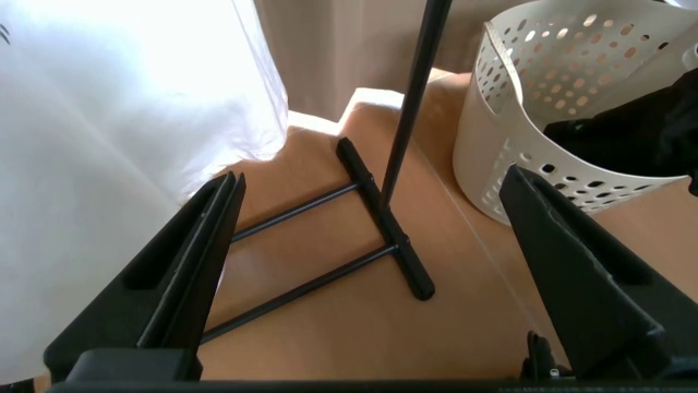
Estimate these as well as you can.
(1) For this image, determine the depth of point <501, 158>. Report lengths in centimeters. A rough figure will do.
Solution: 62 centimeters, roughly.
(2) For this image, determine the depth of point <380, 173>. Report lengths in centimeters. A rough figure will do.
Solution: 86 centimeters, roughly.
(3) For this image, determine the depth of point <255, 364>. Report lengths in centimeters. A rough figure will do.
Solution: 66 centimeters, roughly.
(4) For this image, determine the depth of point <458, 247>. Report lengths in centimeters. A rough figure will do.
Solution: 77 centimeters, roughly.
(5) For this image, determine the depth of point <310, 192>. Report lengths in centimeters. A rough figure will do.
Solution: 83 centimeters, roughly.
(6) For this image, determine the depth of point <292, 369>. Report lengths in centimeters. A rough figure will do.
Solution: 66 centimeters, roughly.
